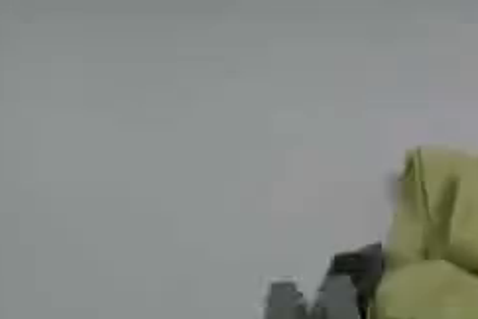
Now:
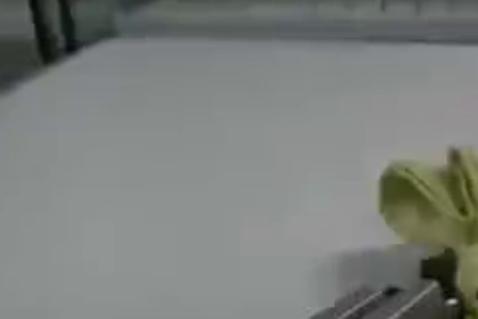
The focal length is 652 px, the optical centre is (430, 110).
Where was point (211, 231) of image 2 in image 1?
[174, 134]
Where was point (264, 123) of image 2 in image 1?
[240, 40]
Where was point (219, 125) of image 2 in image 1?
[193, 37]
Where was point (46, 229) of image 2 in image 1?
[3, 116]
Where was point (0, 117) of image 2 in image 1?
out of view
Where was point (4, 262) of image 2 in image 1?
out of view
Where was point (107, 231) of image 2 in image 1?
[67, 124]
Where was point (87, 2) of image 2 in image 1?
out of view
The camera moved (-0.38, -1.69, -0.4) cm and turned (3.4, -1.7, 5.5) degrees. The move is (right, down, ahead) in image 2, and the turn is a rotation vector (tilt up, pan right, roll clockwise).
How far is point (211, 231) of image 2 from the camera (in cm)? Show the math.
Same point in image 1: (174, 134)
Lens distortion: small
With the camera's turn undone = (174, 134) rotated by (-3.4, 1.7, -5.5) degrees = (200, 196)
Disparity in y = 196 - 231 = -35 px
Pixels from centre = 196 - 110 = 86 px
Depth = (focal length · move down - pixels from centre · move ahead) / disparity = (652 · (-1.69) - 86 · (-0.4)) / (-35) = (-1101.88 - (-34.4)) / (-35) = -1067.48 / (-35) = 30.5 cm
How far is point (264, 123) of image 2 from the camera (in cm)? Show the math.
Same point in image 1: (240, 40)
Lens distortion: small
With the camera's turn undone = (240, 40) rotated by (-3.4, 1.7, -5.5) degrees = (258, 97)
Disparity in y = 97 - 123 = -26 px
Pixels from centre = 97 - 110 = -13 px
Depth = (focal length · move down - pixels from centre · move ahead) / disparity = (652 · (-1.69) - (-13) · (-0.4)) / (-26) = (-1101.88 - 5.2) / (-26) = -1107.08 / (-26) = 42.6 cm
